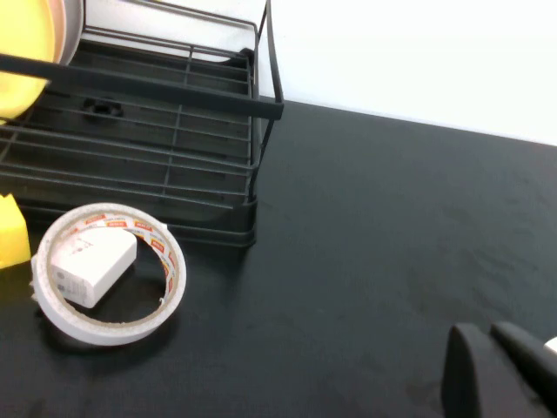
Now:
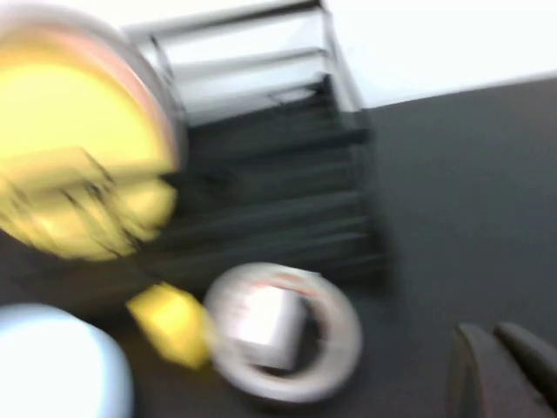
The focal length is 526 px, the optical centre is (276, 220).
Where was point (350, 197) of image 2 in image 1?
[230, 171]
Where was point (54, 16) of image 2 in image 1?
out of view
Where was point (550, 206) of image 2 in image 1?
[401, 239]
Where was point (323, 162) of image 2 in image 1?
[214, 129]
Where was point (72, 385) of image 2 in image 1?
out of view
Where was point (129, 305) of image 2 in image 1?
out of view
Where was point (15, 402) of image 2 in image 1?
out of view
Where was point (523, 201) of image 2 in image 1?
[380, 228]
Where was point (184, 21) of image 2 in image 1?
out of view
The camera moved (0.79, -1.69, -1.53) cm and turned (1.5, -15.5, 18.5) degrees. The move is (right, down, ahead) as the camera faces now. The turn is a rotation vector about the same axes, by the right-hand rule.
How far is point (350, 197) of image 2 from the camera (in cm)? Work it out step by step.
In image 1: (230, 171)
Lens distortion: small
With the camera's turn undone = (230, 171) rotated by (-1.5, 15.5, -18.5) degrees = (360, 179)
Parallax in y = 179 - 197 = -18 px
Pixels from centre = 179 - 220 = -41 px
Depth = (focal length * move down - pixels from centre * move ahead) / parallax = (526 * (-1.69) - (-41) * (-1.53)) / (-18) = (-888.94 - 62.73) / (-18) = -951.67 / (-18) = 52.9 cm
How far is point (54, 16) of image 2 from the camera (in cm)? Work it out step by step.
In image 1: out of view, so can't triangulate
Depth ~ 44.8 cm
